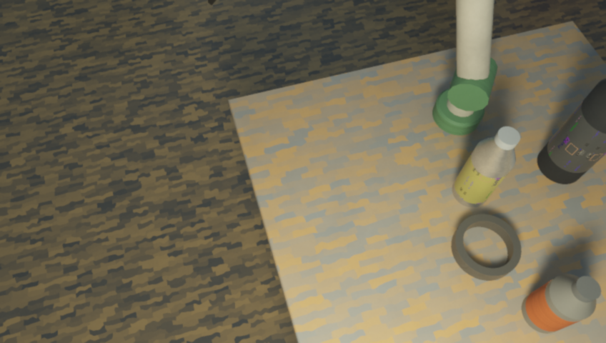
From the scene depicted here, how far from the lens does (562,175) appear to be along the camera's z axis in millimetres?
815

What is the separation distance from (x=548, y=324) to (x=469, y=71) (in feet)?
1.253

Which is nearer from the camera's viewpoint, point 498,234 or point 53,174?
point 498,234

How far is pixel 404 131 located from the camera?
0.880m

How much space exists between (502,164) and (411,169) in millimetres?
173

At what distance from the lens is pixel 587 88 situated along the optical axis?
0.935m

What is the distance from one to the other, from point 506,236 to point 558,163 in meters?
0.152

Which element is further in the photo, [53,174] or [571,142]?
[53,174]

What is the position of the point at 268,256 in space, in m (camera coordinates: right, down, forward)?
(-0.100, 0.243, 1.426)

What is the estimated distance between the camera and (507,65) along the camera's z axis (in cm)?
95.9

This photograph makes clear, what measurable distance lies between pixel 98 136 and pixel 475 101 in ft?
4.081

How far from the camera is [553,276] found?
757 mm

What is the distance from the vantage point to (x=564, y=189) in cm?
83.1

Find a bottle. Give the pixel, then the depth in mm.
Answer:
[561, 303], 638 mm

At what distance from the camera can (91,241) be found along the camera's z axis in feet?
4.711

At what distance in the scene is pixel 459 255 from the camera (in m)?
0.746

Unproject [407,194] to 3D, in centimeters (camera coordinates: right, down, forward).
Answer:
(17.3, 3.8, 82.0)

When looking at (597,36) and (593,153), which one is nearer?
(593,153)
